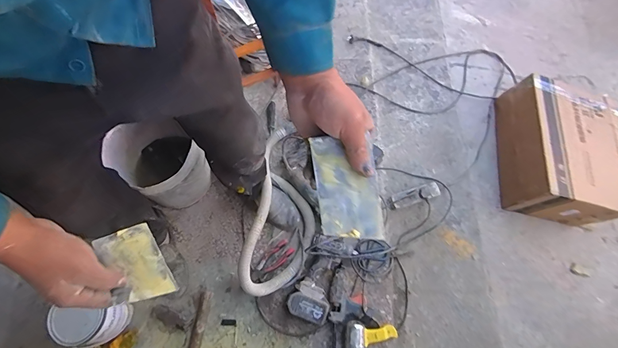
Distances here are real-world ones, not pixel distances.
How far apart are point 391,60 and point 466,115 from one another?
0.37 metres

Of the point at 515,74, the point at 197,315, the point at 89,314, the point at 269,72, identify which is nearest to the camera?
the point at 89,314

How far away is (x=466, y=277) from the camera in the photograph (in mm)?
1077

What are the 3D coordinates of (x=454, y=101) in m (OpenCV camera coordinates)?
(0.568, -0.282, 1.311)

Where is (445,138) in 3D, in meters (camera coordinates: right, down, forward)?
(0.512, -0.132, 1.255)

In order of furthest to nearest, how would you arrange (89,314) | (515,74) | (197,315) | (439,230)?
(515,74) > (439,230) > (197,315) > (89,314)

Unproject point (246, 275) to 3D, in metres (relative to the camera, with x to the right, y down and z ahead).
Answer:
(-0.172, 0.280, 0.925)

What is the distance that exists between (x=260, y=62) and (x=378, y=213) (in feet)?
3.46

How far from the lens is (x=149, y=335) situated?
1002mm

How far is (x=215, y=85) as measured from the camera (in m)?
0.55

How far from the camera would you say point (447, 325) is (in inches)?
40.57

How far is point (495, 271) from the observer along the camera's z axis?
1.11m

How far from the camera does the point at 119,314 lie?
0.93 meters

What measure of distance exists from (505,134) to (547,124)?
0.15m

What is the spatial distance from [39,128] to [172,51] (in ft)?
0.75

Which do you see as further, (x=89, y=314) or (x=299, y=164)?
(x=299, y=164)

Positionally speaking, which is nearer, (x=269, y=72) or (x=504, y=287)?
(x=504, y=287)

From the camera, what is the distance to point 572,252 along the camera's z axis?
1.18m

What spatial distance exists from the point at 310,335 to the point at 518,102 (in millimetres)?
1085

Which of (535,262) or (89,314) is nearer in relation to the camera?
(89,314)

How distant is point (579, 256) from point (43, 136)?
5.096 ft

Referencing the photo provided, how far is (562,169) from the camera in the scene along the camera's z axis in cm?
105.2

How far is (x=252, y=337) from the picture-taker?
100.5cm
